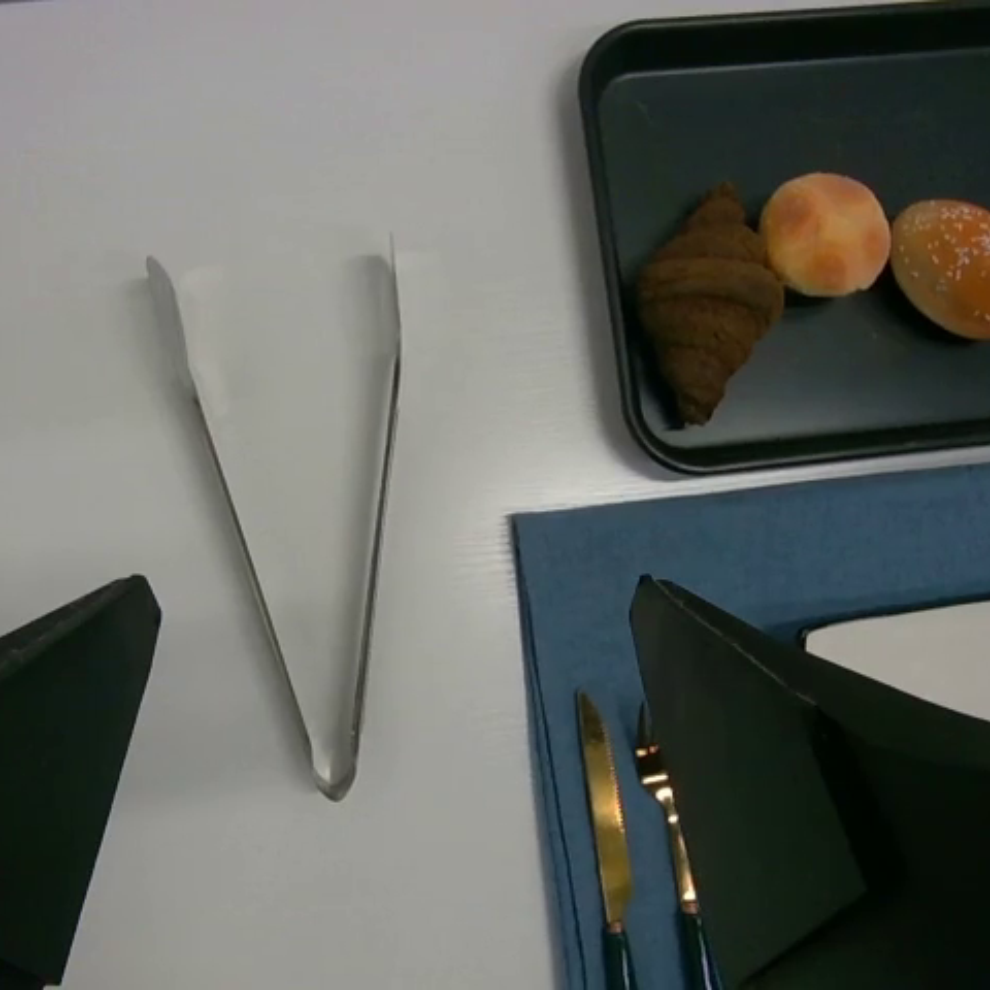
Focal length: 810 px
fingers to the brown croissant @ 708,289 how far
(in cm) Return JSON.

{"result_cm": 29.3}

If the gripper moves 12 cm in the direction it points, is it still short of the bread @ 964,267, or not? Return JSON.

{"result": true}

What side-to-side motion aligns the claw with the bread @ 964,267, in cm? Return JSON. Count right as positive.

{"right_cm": 27.7}

